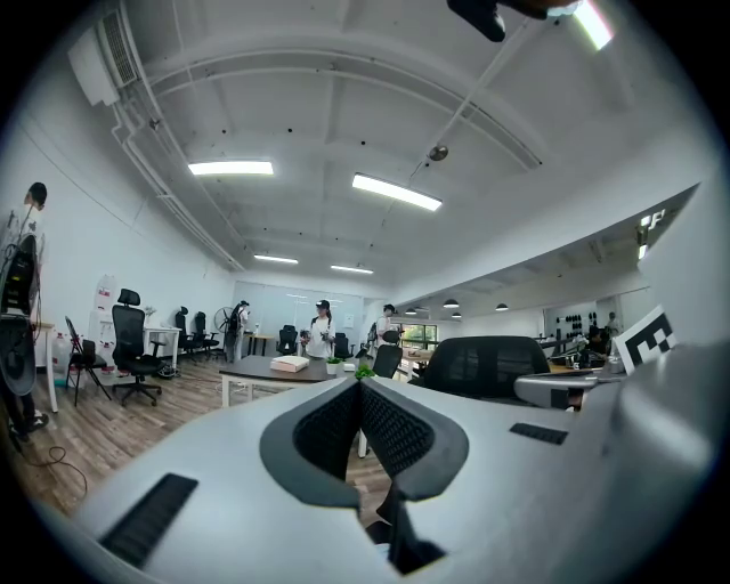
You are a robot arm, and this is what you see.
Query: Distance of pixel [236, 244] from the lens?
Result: 4.70 metres
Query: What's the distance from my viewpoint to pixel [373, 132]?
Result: 1.89 metres
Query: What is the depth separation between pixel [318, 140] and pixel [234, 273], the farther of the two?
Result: 3.01 metres
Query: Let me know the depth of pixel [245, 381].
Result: 1.03 metres
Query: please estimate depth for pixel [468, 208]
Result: 3.12 metres
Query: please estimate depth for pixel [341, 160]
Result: 2.39 metres
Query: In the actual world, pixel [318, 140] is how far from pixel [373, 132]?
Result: 0.82 metres
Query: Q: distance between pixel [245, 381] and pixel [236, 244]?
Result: 5.37 metres
